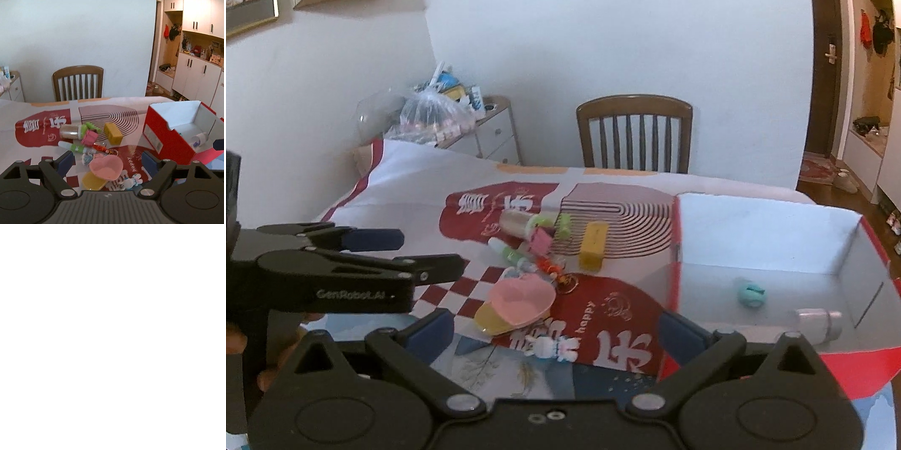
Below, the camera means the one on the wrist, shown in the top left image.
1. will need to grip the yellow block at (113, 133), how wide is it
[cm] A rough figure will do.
4
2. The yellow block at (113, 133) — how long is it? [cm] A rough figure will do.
8
